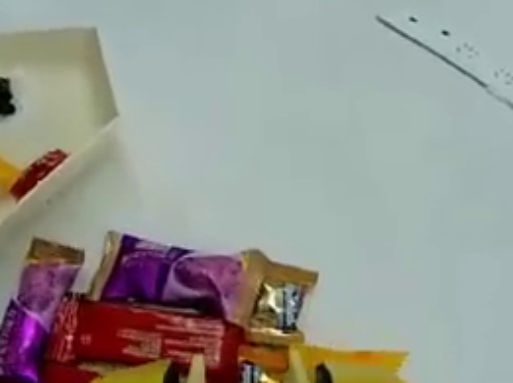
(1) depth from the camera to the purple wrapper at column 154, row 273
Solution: 18.8 centimetres
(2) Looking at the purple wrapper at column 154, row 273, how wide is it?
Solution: 2.8 centimetres
